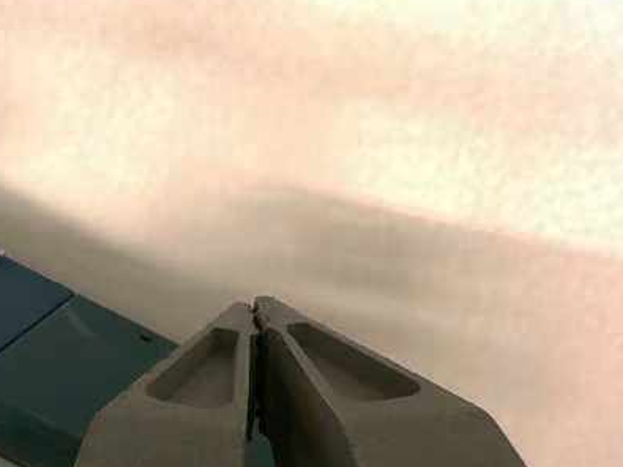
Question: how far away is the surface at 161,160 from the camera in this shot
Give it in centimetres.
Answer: 20.2

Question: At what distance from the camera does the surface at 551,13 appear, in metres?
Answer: 0.205

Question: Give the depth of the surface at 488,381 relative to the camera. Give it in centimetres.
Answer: 21.6

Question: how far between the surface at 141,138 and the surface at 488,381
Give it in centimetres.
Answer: 13.0

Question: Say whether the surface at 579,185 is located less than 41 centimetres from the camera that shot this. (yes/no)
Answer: yes

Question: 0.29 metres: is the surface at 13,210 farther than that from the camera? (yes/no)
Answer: no

